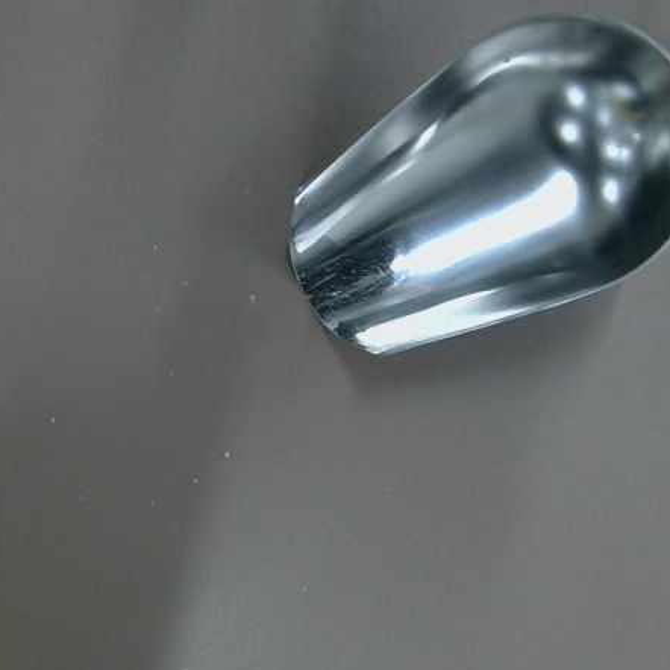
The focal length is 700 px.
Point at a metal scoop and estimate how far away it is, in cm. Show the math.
Pixel: (538, 169)
Endpoints: (496, 35), (582, 294)
Span in pixels = √((582 − 496)² + (294 − 35)²) = 273 px
True span ≈ 9.7 cm
Distance = focal length × true span ÷ span in pixels = 700 × 9.7 ÷ 273 = 24.9 cm
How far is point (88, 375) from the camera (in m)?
0.280
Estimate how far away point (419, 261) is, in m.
0.268
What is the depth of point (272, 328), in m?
0.281
